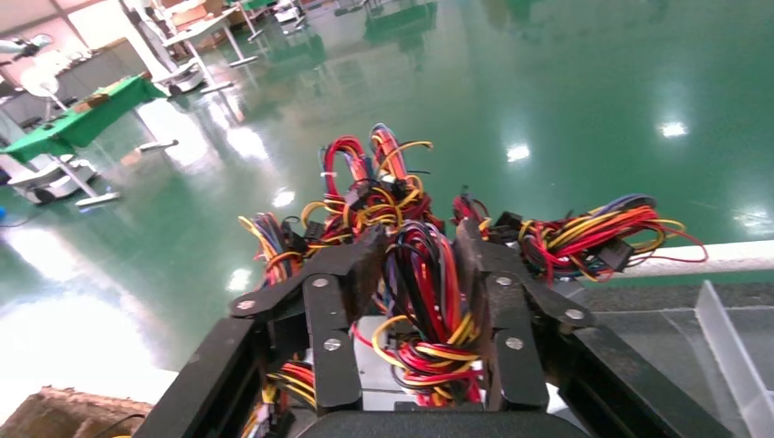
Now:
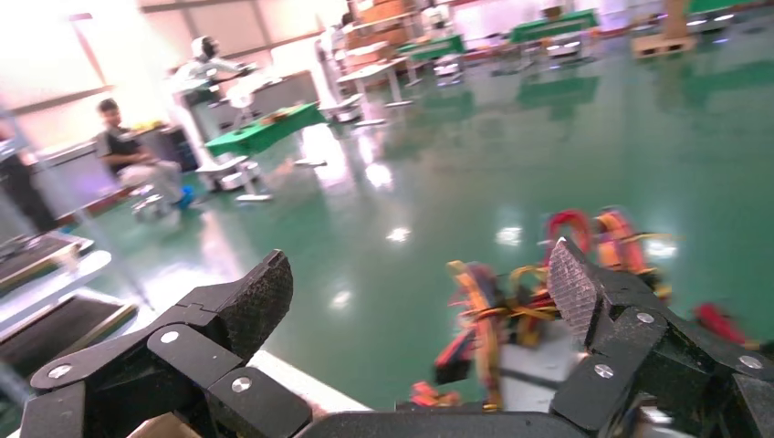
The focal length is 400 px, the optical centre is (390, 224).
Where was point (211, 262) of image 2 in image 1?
[61, 284]
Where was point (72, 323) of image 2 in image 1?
out of view
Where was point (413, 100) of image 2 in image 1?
[258, 55]
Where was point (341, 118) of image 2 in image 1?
[182, 88]
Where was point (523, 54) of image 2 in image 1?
out of view
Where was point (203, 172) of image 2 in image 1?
[19, 184]
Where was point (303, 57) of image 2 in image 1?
[113, 21]
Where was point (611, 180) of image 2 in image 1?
[460, 101]
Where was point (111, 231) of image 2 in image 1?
out of view
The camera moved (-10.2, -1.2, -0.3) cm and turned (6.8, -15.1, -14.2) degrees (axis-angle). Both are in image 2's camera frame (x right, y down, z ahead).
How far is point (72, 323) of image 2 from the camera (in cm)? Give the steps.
Same point in image 1: out of view, so can't triangulate
Depth ≈ 181.2 cm
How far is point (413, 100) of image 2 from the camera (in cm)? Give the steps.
Same point in image 1: (258, 55)
Lens distortion: small
With the camera's turn undone = (258, 55) rotated by (-6.8, 15.1, 14.2) degrees = (406, 101)
Parallax in x = 406 − 413 = -7 px, too small to triangulate
Depth ≈ 638.9 cm
